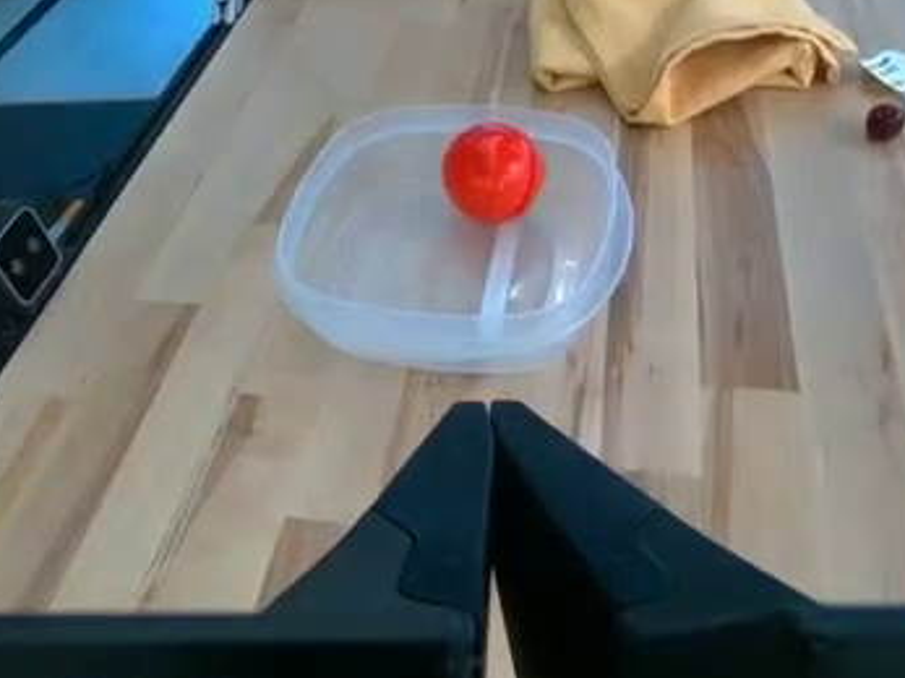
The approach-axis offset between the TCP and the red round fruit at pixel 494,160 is 36.0 centimeters.
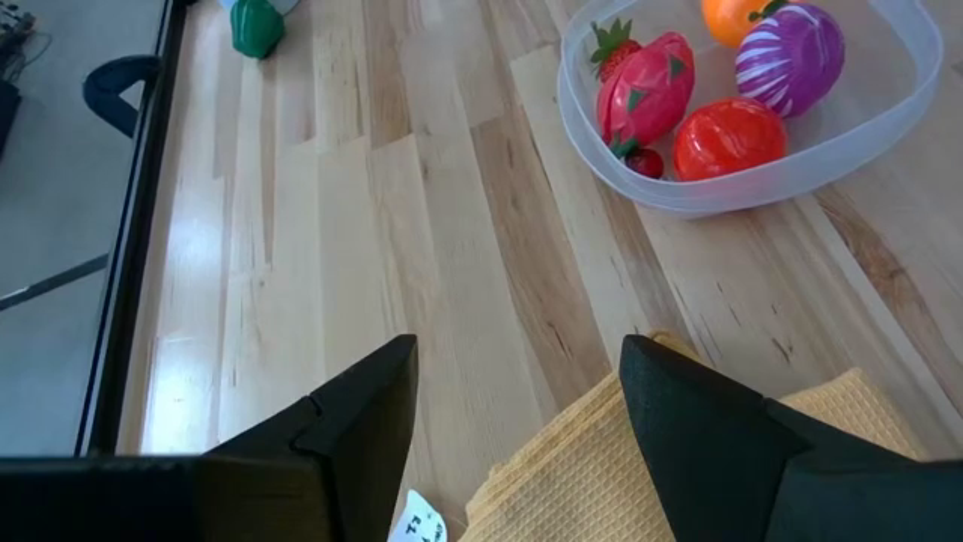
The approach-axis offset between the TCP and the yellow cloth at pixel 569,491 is 7.3 centimeters.
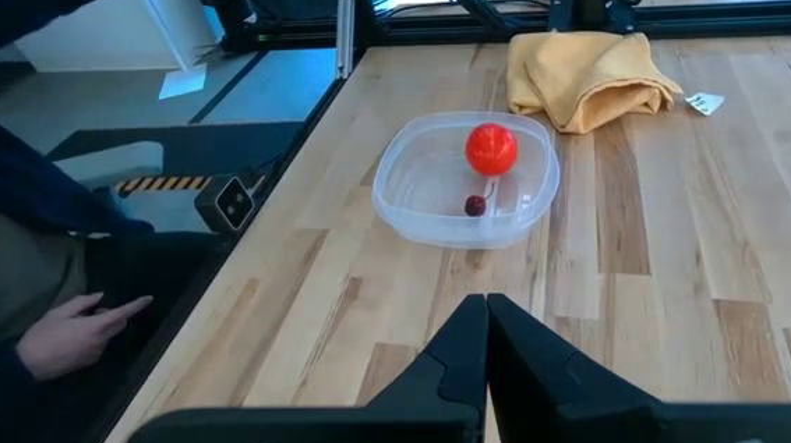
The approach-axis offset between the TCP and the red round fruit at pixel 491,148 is 36.5 centimeters.
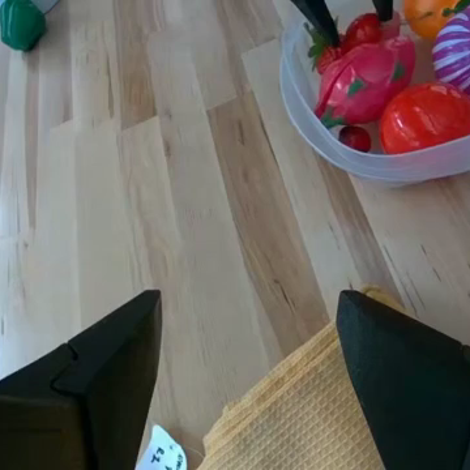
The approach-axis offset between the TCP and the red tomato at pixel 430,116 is 16.7 centimeters.
